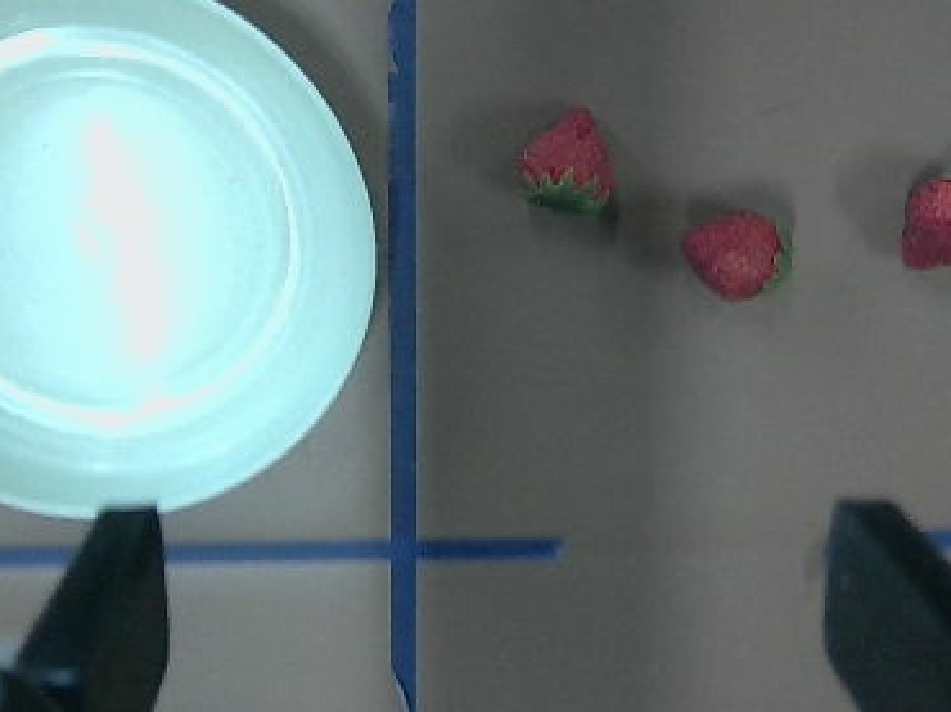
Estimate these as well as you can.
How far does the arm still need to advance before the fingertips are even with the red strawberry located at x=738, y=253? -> 249 millimeters
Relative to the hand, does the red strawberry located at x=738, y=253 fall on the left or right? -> right
